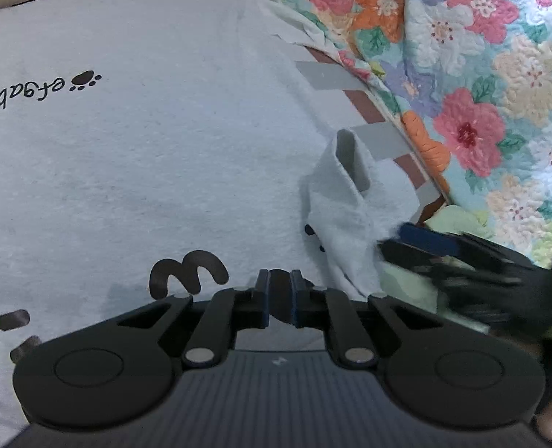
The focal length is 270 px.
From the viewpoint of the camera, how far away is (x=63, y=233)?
145 mm

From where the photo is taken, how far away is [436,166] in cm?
40.8

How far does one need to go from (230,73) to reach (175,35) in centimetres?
10.0

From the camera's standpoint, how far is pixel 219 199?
0.218m

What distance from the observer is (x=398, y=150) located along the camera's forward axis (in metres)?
0.400

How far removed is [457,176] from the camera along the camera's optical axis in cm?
41.2

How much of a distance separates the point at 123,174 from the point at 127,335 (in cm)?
15.2

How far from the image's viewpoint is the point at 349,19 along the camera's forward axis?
0.418 metres

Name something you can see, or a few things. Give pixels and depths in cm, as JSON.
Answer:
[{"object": "pale grey-white shirt", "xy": [158, 163], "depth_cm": 20.0}, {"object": "floral quilt", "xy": [475, 98], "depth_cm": 37.7}]

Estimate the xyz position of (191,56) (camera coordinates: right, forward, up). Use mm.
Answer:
(-100, 270, 198)

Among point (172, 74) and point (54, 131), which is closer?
point (54, 131)

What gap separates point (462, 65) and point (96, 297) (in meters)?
0.626

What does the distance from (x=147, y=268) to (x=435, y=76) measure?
0.566 meters

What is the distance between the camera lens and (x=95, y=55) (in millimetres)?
205

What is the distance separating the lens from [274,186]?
0.253m

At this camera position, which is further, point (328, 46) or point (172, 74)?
point (328, 46)

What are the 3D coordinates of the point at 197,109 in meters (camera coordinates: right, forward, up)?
(-0.076, 0.242, 0.111)
